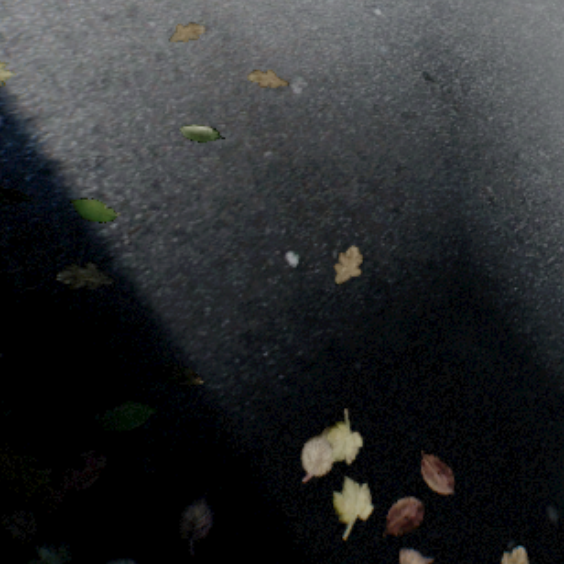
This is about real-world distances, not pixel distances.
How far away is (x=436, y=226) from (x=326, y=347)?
806 millimetres

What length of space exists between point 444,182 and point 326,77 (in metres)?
0.82

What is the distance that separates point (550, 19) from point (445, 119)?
1279mm

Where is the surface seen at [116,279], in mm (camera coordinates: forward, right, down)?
(2412, -623, -28)

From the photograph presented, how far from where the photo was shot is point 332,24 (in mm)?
3078

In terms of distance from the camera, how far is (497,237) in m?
2.74

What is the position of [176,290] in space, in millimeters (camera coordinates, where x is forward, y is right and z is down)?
(2430, -400, 17)

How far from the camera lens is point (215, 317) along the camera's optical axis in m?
2.41

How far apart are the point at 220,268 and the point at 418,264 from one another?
876 millimetres

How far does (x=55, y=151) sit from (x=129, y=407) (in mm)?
1113

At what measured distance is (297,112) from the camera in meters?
2.83

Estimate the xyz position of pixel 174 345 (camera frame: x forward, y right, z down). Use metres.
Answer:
(2.36, -0.39, 0.22)

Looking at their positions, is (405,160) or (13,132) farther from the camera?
(405,160)

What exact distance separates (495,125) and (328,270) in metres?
1.32

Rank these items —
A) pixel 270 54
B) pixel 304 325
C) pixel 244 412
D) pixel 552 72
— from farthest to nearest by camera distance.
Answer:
pixel 552 72
pixel 270 54
pixel 304 325
pixel 244 412

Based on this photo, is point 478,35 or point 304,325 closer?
point 304,325

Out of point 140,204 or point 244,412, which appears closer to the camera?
point 244,412

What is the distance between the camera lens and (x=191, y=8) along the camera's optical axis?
296 cm

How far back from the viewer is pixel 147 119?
269 cm

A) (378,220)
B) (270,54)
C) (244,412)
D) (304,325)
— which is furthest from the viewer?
(270,54)

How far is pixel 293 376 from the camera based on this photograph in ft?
7.79

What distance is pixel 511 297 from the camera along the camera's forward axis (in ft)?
8.64

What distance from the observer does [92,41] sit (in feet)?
9.17
